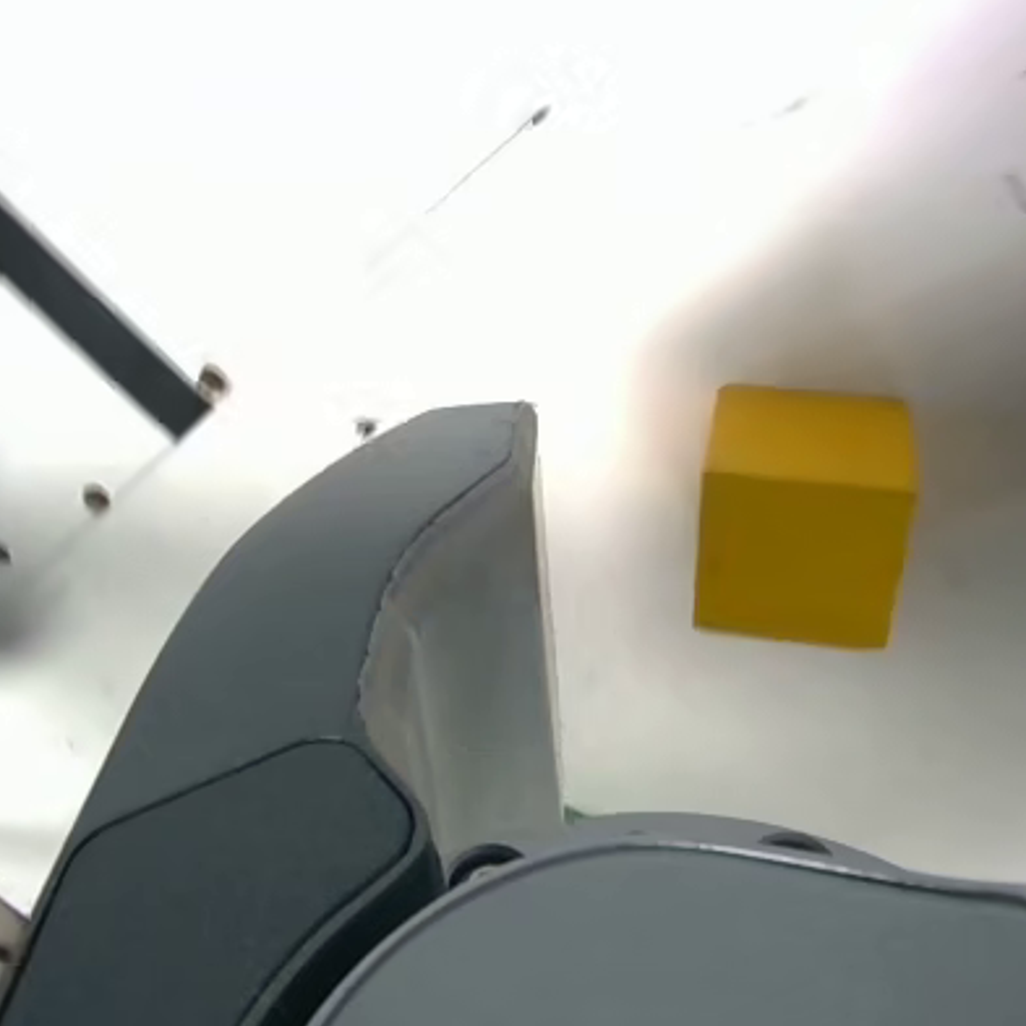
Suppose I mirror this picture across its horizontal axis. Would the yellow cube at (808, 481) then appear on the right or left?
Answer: right
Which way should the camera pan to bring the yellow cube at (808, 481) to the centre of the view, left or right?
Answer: right
